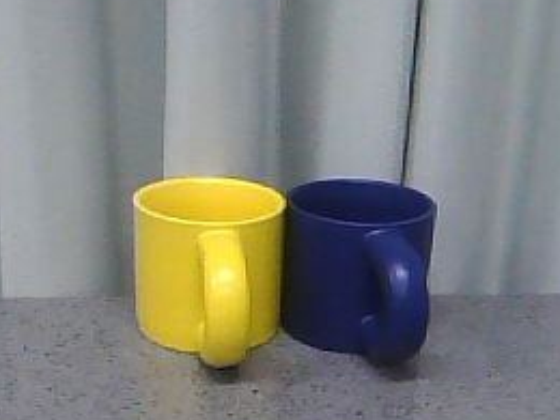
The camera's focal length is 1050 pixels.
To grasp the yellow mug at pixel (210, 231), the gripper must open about 8.4 cm.
